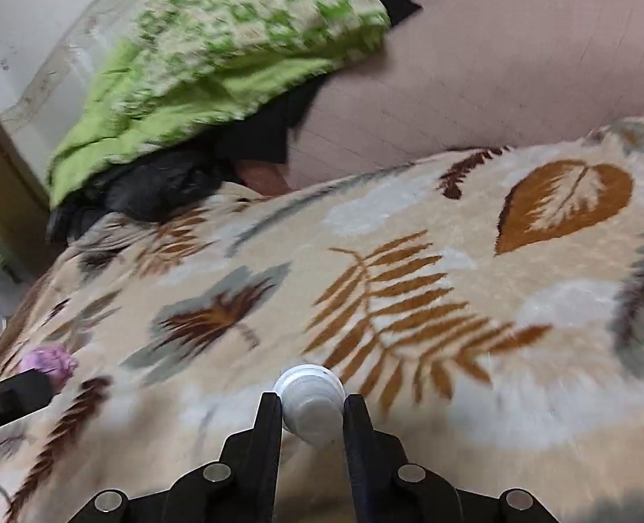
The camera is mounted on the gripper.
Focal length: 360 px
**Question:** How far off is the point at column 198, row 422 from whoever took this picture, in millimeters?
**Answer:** 217 millimeters

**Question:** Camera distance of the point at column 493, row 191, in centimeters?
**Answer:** 29.2 centimeters

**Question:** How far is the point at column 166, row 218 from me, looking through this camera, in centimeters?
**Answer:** 51.6 centimeters

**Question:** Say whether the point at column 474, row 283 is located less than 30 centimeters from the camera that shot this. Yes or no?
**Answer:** Yes

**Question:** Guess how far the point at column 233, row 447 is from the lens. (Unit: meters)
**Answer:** 0.089 meters

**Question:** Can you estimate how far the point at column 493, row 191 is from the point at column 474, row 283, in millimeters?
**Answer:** 117 millimeters

